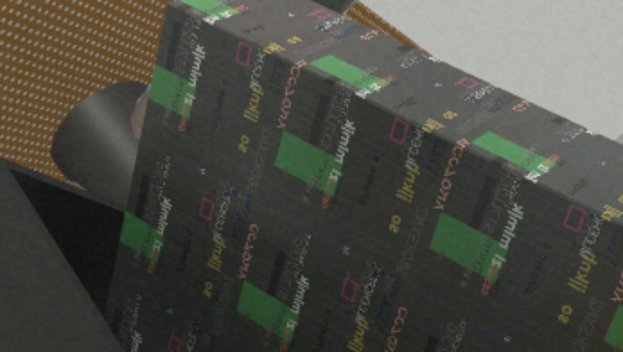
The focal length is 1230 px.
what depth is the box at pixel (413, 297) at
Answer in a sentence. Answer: I'd say 0.391 meters.
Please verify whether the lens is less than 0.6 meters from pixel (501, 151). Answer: yes
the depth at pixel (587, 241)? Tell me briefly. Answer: Somewhere near 0.354 meters.
